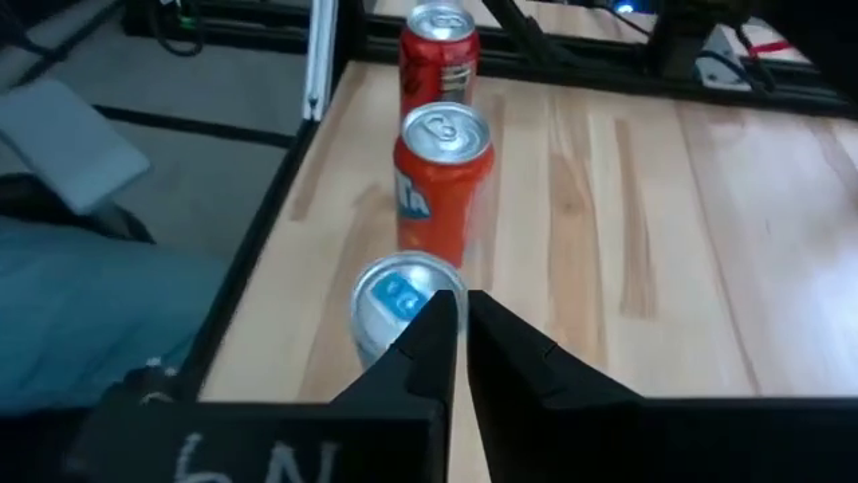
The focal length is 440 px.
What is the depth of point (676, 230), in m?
0.380
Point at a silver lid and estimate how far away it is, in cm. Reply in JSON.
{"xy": [445, 128], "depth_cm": 26.9}
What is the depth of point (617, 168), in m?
0.423
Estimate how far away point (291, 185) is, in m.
0.398
